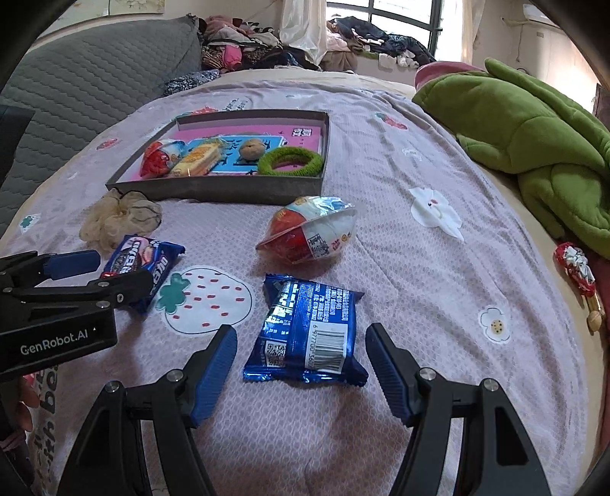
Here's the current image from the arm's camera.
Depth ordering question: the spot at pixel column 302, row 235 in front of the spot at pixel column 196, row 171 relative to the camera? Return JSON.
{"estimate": true}
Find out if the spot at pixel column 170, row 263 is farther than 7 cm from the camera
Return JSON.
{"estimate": true}
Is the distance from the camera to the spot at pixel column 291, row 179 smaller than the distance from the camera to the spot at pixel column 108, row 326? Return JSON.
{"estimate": false}
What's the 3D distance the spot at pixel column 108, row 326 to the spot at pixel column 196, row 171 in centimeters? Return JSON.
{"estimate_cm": 22.1}
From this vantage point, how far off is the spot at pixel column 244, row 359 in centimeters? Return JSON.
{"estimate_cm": 13.0}
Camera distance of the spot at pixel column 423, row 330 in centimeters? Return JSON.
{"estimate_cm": 14.2}
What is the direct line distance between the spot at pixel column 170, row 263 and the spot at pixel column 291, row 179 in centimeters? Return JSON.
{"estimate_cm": 13.4}
